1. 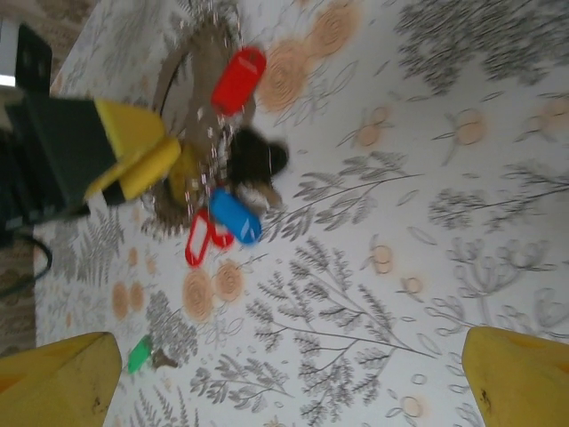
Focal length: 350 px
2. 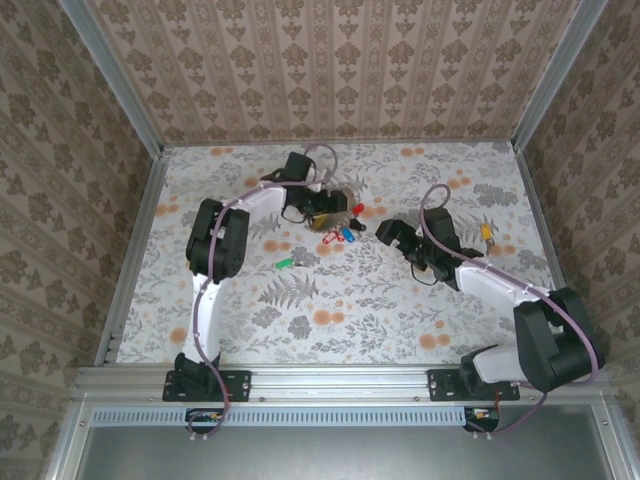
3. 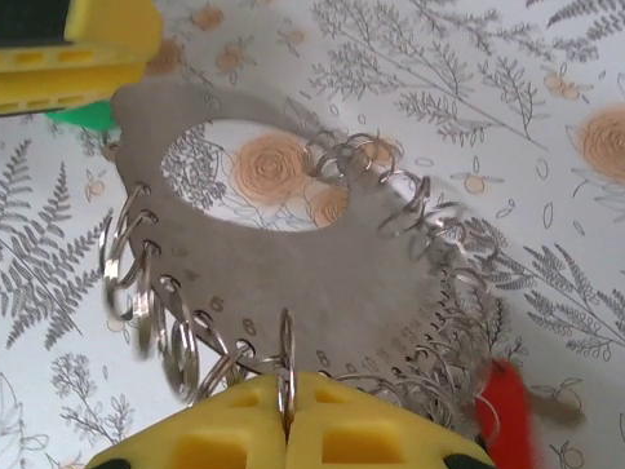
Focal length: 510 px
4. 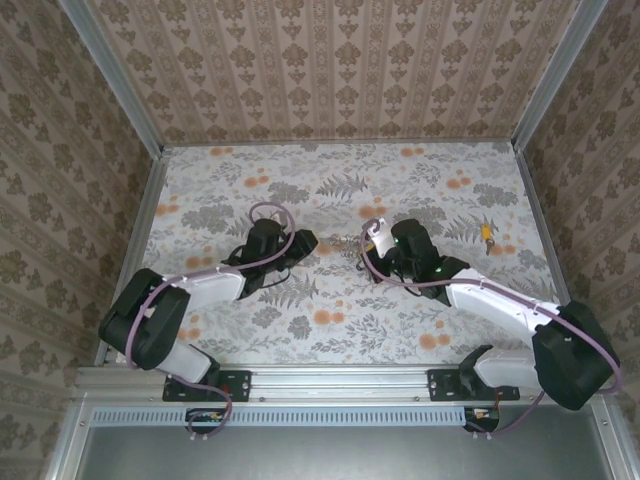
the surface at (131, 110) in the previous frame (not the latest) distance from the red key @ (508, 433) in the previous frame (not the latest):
23.3cm
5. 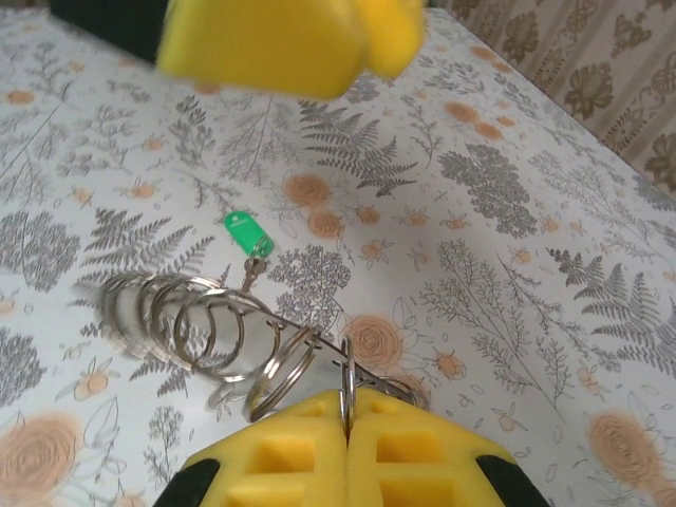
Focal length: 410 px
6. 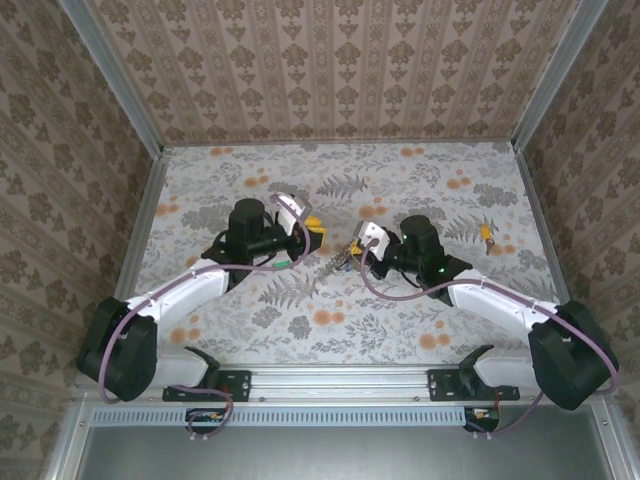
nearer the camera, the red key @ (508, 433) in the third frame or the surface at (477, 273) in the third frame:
the red key @ (508, 433) in the third frame
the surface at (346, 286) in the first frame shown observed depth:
18.1cm
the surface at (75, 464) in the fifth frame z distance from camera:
20.6cm
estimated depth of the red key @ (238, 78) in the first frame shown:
22.5cm
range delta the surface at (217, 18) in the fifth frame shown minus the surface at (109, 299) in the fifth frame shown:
-19.1cm
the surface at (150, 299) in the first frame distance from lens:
32.3cm
